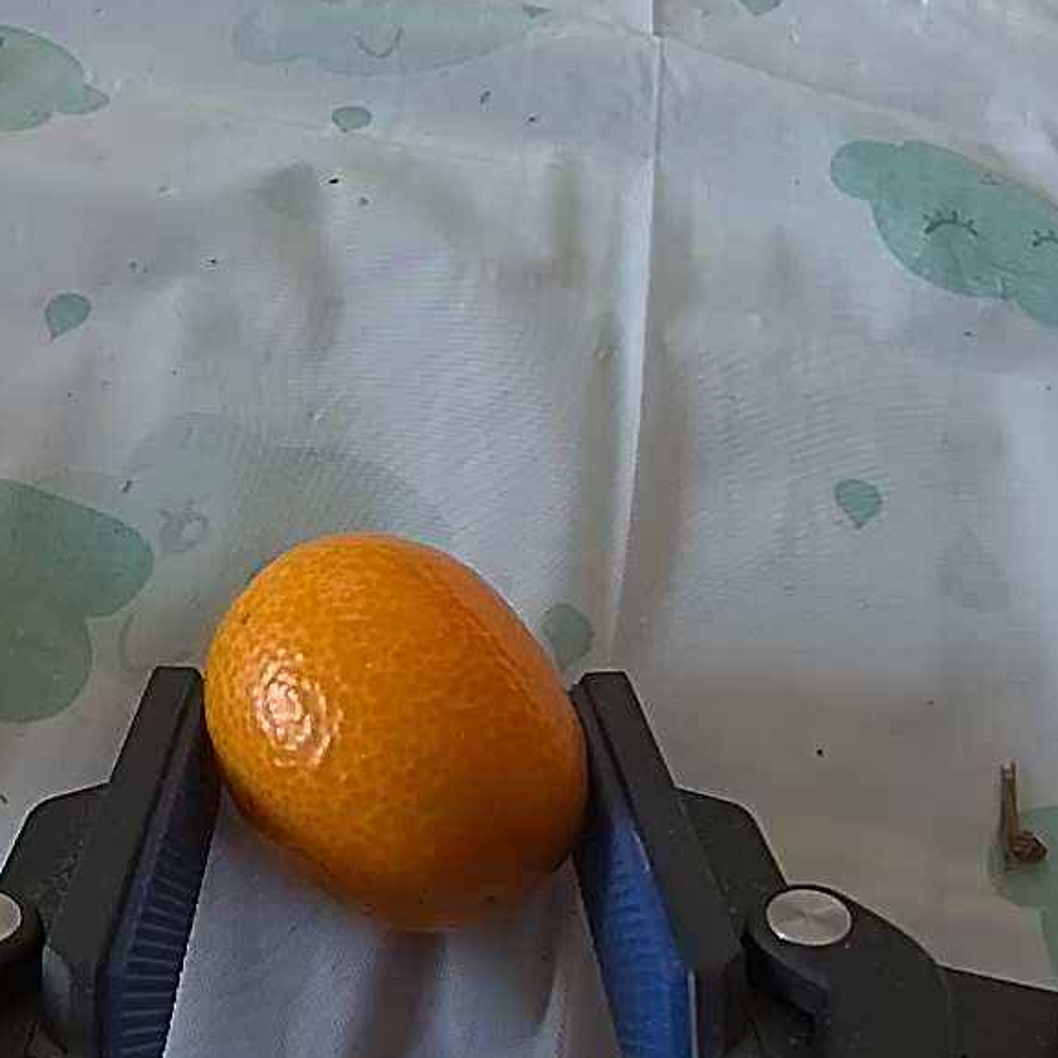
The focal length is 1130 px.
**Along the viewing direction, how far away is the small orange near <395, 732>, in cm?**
9.5

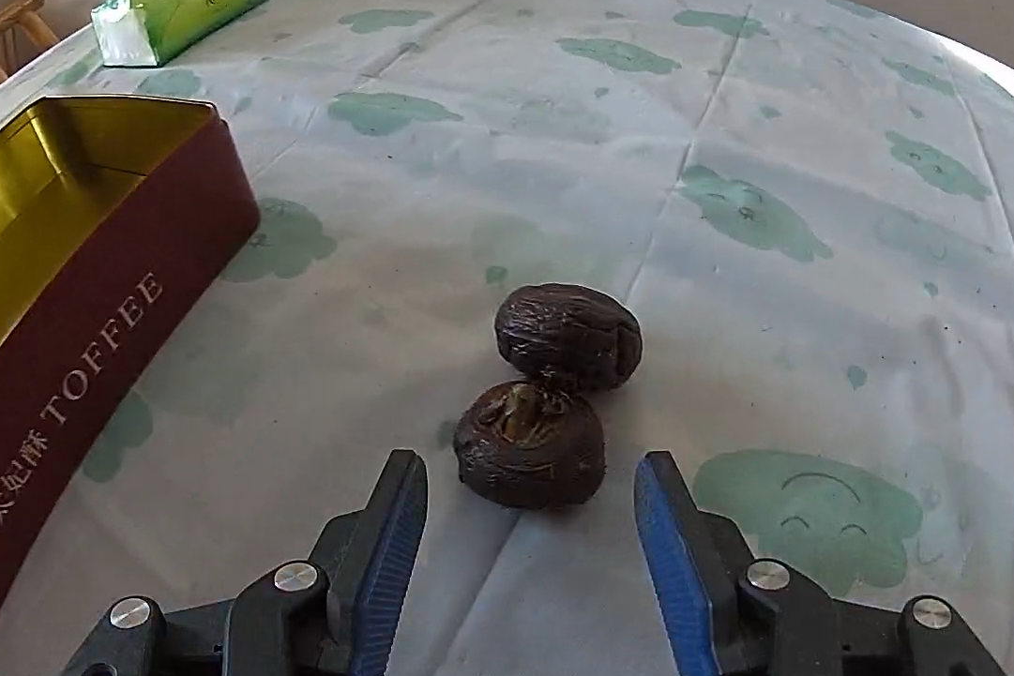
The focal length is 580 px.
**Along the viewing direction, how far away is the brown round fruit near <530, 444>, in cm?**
12.8

